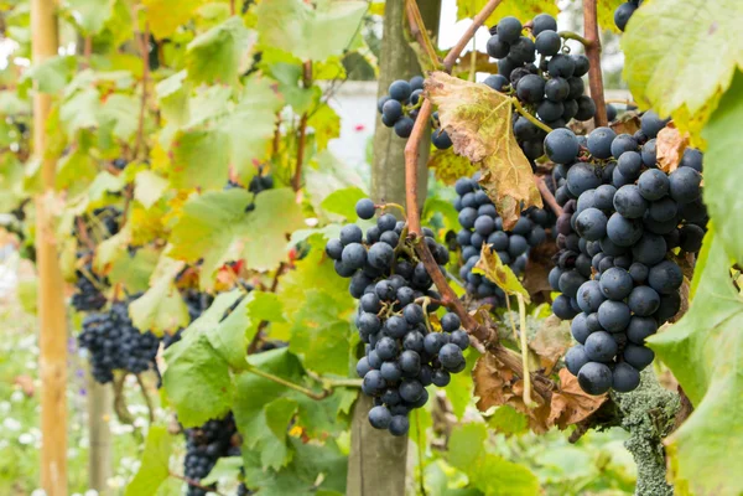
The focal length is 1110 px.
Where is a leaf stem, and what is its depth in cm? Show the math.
Location: (524, 351)
Endpoints: (520, 293), (529, 407)
Size in pixels = √((529 − 520)² + (407 − 293)²) = 114 px
Real size ≈ 6.6 cm
Depth = focal length × real size ÷ size in pixels = 1110 × 6.6 ÷ 114 = 64.3 cm
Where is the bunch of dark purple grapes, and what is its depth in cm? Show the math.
Location: (619, 246)
Endpoints: (607, 389), (647, 112)
Size in pixels = √((647 − 607)² + (389 − 112)²) = 280 px
Real size ≈ 14.2 cm
Depth = focal length × real size ÷ size in pixels = 1110 × 14.2 ÷ 280 = 56.3 cm
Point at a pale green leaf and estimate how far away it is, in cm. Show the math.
Location: (161, 301)
Endpoints: (154, 332), (171, 259)
Size in pixels = √((171 − 154)² + (332 − 259)²) = 75 px
Real size ≈ 8.4 cm
Depth = focal length × real size ÷ size in pixels = 1110 × 8.4 ÷ 75 = 124.3 cm
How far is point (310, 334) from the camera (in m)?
0.886
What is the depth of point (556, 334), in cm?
70.8
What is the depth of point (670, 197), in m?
0.547
